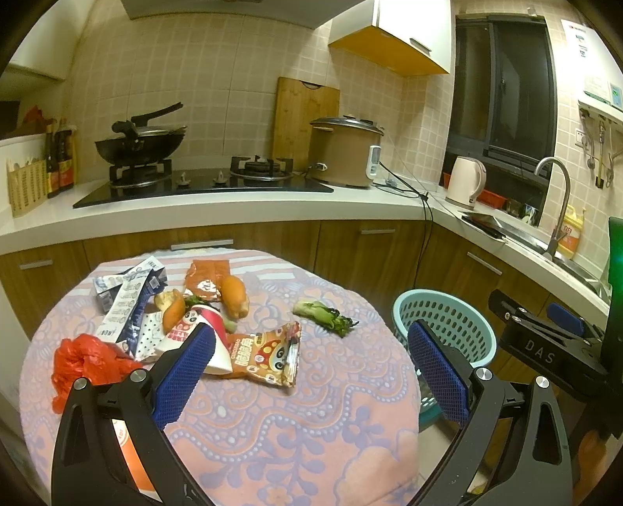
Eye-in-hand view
what's the real distance point (414, 193) to point (444, 145)
Measure in inches. A rough figure will do. Number only.
Answer: 24
Need the farther of point (444, 145) and point (414, 193) from the camera.
Answer: point (444, 145)
How far off is point (464, 99) from point (377, 71) in inches? A rough figure will do. Number only.
Answer: 26
Point (273, 306) is less than 10 in from camera, true?
Answer: No.
From the viewpoint of this shot, is point (272, 453) under 5 in away?
Answer: No.
Farther one, point (377, 71) or point (319, 194)?
Answer: point (377, 71)
what is distance of point (464, 99) to the camera
Measure in inches. A rough figure will do. Number only.
Answer: 44
